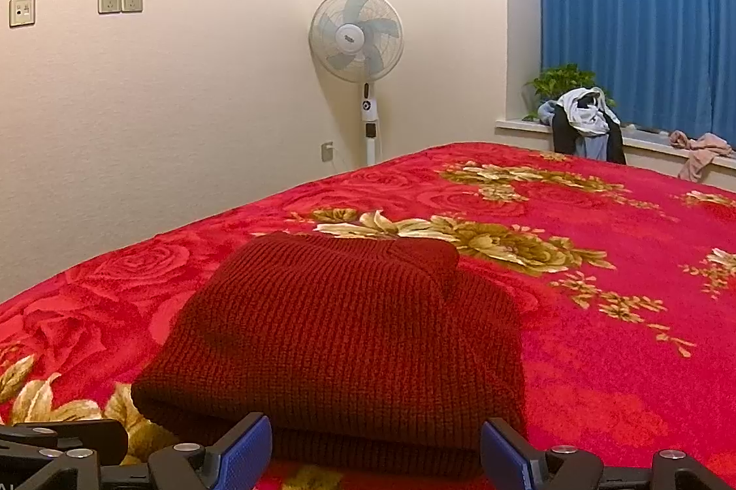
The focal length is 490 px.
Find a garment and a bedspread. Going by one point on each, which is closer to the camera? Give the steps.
Garment: pixel (375, 353), depth ≈ 28.9 cm
Bedspread: pixel (680, 321), depth ≈ 48.9 cm
Depths: 28.9 < 48.9
Closer: garment
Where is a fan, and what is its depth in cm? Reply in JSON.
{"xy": [354, 32], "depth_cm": 186.4}
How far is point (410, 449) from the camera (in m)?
0.28
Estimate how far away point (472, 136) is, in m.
2.16
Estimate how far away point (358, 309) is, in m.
0.32
